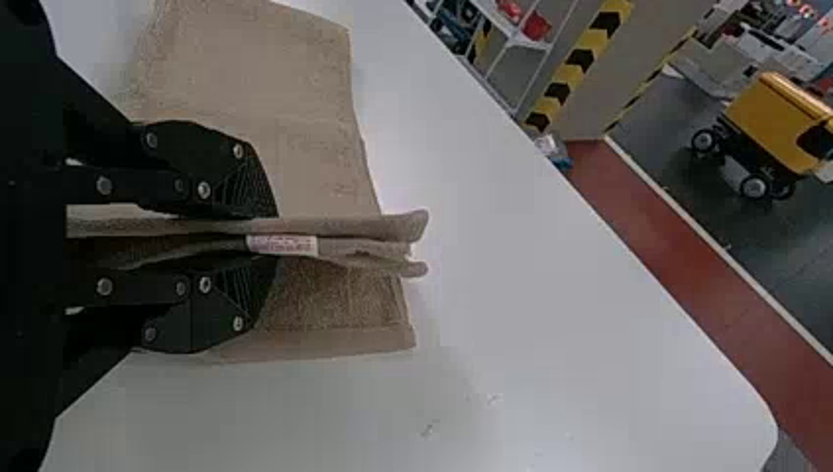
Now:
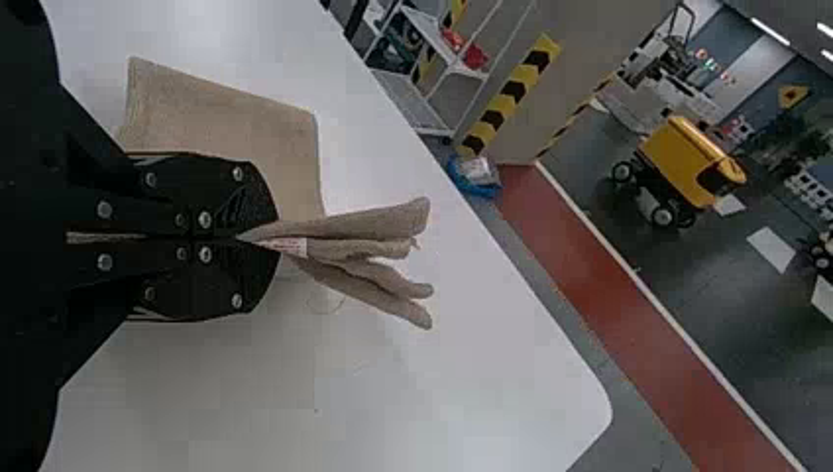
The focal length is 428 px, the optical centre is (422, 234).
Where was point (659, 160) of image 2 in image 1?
[748, 124]
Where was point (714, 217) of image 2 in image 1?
[815, 185]
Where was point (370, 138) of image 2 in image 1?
[449, 107]
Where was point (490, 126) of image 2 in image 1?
[555, 101]
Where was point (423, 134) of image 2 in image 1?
hidden
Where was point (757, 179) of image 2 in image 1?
out of view
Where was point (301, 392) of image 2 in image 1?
[406, 405]
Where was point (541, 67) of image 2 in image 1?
[610, 30]
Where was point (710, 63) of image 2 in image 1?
[804, 10]
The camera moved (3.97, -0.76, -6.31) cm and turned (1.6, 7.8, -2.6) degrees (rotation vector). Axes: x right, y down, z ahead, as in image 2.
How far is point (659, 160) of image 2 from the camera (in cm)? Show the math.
Match in image 1: (748, 124)
Lens distortion: small
Corrected for the turn = (748, 124) rotated by (-1.6, -7.8, 2.6) degrees = (666, 158)
Disparity in x = 666 − 659 = 7 px, too small to triangulate
Estimated depth ≈ 363.3 cm
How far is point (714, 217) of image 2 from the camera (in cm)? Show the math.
Match in image 1: (815, 185)
Lens distortion: small
Corrected for the turn = (815, 185) rotated by (-1.6, -7.8, 2.6) degrees = (720, 216)
Disparity in x = 720 − 714 = 6 px, too small to triangulate
Estimated depth ≈ 506.3 cm
